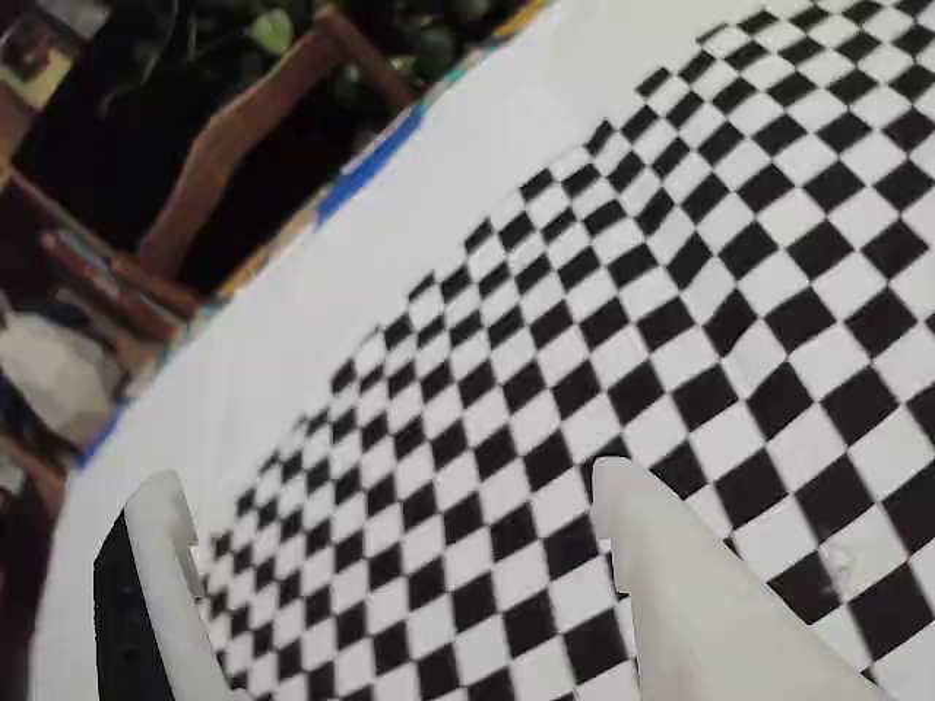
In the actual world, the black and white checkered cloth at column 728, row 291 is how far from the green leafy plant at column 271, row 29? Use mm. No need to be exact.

817 millimeters.

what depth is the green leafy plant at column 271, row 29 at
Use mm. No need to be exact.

884 millimeters.

